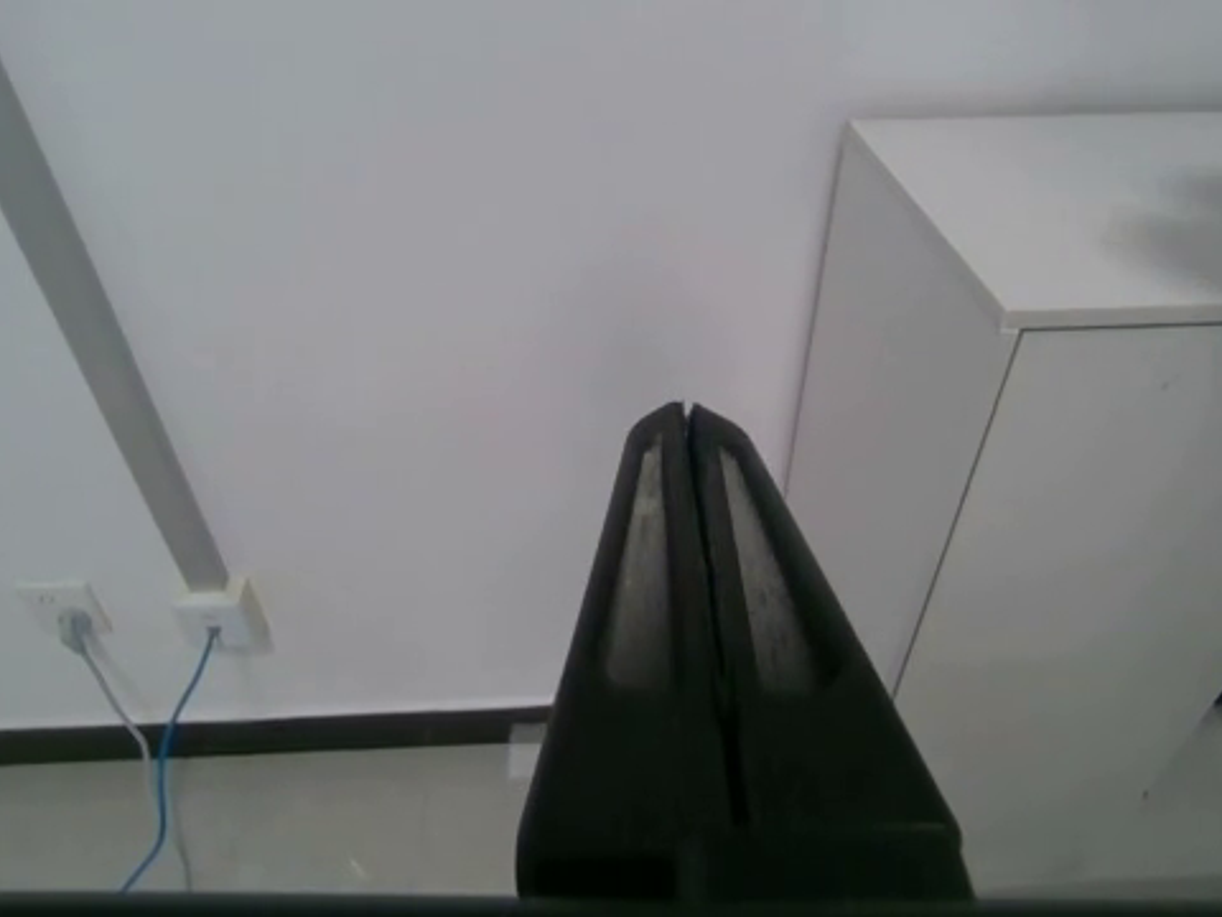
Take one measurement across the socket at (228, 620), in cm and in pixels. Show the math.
True size ≈ 6.6 cm
Opposite edges: (187, 634), (260, 611)
Size in pixels = √((260 - 187)² + (634 - 611)²) = 77 px
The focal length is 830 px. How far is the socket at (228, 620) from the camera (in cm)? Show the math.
Distance from the camera = focal length · true size / size in pixels = 830 · 6.6 / 77 = 71.1 cm
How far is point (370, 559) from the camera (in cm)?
68.5
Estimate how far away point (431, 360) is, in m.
0.573
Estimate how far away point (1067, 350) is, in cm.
32.2
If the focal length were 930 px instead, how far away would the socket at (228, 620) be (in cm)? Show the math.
Distance from the camera = focal length · true size / size in pixels = 930 · 6.6 / 77 = 79.7 cm
